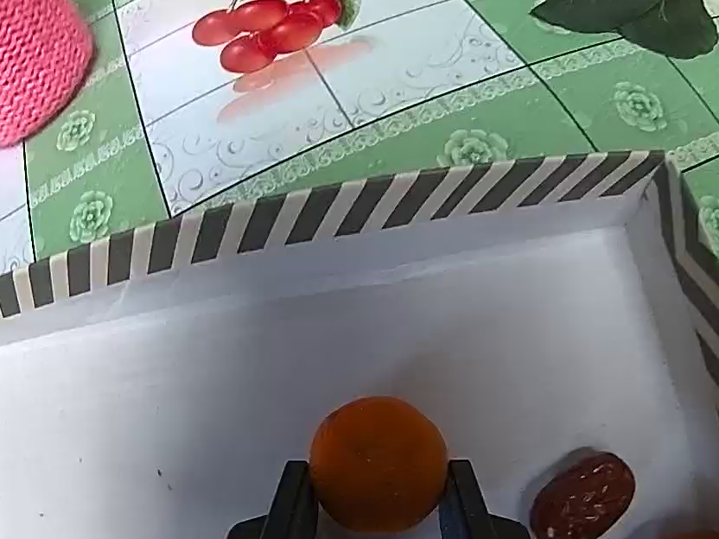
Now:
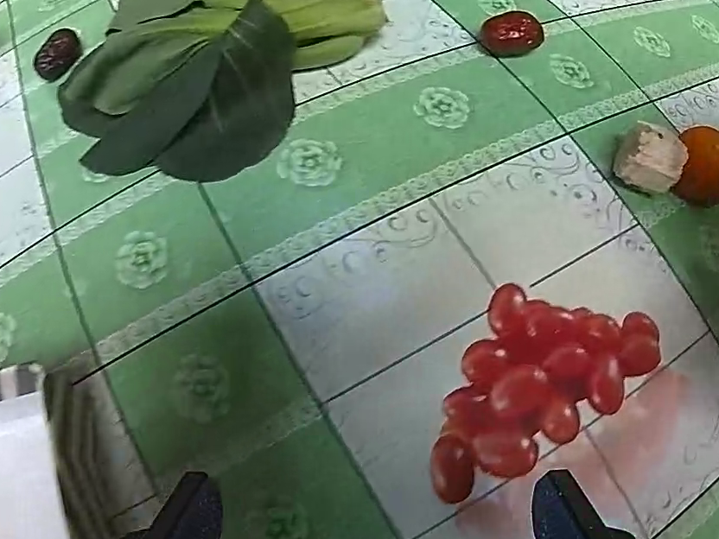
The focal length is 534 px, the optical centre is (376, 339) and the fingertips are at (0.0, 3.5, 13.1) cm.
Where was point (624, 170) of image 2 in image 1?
out of view
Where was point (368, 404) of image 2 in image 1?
out of view
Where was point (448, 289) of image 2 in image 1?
out of view
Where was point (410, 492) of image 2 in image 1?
out of view
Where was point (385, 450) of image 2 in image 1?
out of view
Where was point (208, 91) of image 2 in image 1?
out of view
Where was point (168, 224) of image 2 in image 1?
[653, 83]
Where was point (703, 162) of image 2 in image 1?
out of view
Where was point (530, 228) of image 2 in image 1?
out of view
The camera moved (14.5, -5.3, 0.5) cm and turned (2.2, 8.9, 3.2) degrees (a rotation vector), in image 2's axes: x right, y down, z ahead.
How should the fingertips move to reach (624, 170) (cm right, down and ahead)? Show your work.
Match in image 1: out of view, so can't triangulate
Estimated depth ≈ 17.9 cm
Right of the camera ≈ 9.4 cm
Down from the camera ≈ -6.4 cm
Offset = (right, down, depth) - fingertips = (9.4, -6.4, 17.9) - (0.0, 3.5, 13.1) = (9.4, -9.9, 4.8) cm
Would closing now pinch that exact spot? no
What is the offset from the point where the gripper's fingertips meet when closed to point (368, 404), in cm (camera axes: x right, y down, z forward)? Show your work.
Match in image 1: out of view, so can't triangulate
Estimated depth ≈ 16.1 cm
Right of the camera = (x - centre x) × depth / focal length = (368 - 376) × 16.1 / 534 = -0.2 cm
Down from the camera = (y - centre y) × depth / focal length = (404 - 339) × 16.1 / 534 = 2.0 cm
Offset = (right, down, depth) - fingertips = (-0.2, 2.0, 16.1) - (0.0, 3.5, 13.1) = (-0.2, -1.5, 3.0) cm
Would closing now pinch that exact spot? no
